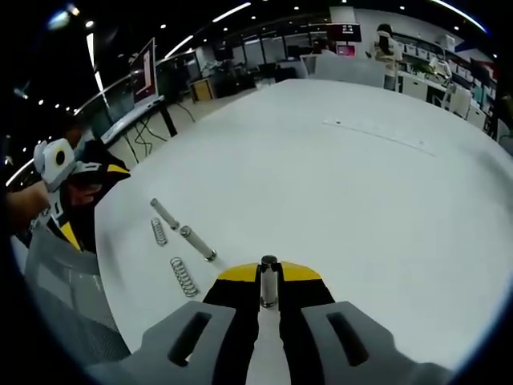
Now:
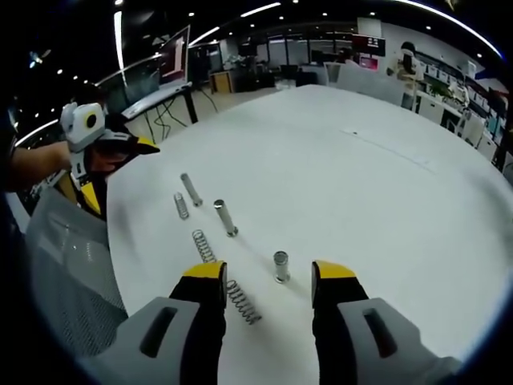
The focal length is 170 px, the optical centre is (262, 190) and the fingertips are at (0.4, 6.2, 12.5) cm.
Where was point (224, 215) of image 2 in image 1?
[196, 241]
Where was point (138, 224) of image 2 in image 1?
[123, 253]
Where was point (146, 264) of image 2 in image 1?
[134, 294]
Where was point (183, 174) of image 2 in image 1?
[154, 199]
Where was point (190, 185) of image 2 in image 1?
[162, 210]
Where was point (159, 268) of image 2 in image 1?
[146, 298]
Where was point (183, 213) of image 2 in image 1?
[160, 239]
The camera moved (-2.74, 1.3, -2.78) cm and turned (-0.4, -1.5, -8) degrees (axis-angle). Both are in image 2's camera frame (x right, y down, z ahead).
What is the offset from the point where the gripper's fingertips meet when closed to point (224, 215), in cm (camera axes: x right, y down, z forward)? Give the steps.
Same point in image 1: (196, 241)
Lens distortion: too large to triangulate
Estimated depth ~ 18.2 cm
Right of the camera = (x - centre x) * depth / focal length = (224 - 262) * 18.2 / 170 = -4.1 cm
Down from the camera = (y - centre y) * depth / focal length = (215 - 190) * 18.2 / 170 = 2.7 cm
Offset = (right, down, depth) - fingertips = (-4.1, 2.7, 18.2) - (0.4, 6.2, 12.5) = (-4.5, -3.5, 5.7) cm
Between the fingers? no
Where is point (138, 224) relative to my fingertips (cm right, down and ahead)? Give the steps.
Same point in image 1: (123, 253)
Lens distortion: too large to triangulate
Estimated depth ~ 23.8 cm
Right of the camera ~ -22.0 cm
Down from the camera ~ 6.1 cm
Offset = (right, down, depth) - fingertips = (-22.0, 6.1, 23.8) - (0.4, 6.2, 12.5) = (-22.4, -0.1, 11.3) cm
Between the fingers? no
